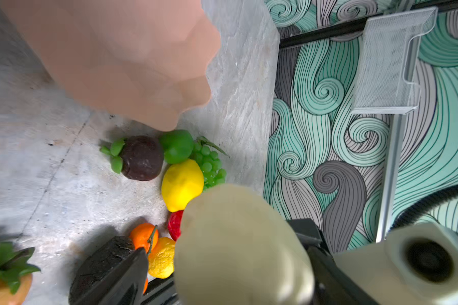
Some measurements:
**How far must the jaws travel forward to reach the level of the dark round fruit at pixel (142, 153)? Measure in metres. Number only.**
0.131

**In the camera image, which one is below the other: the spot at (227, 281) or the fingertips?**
The spot at (227, 281).

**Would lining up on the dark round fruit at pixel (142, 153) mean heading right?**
Nope.

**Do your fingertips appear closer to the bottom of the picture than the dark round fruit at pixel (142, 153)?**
Yep.

